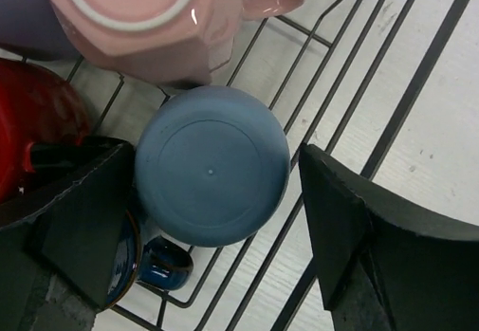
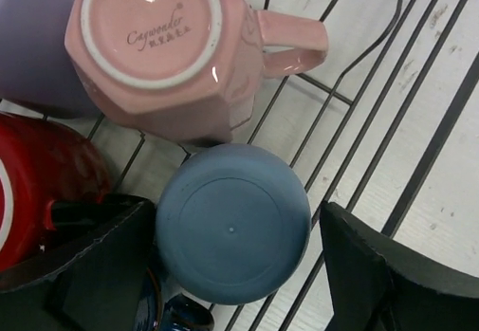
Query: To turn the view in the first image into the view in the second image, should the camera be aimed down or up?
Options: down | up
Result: up
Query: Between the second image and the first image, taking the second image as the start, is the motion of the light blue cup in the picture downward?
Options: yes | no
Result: no
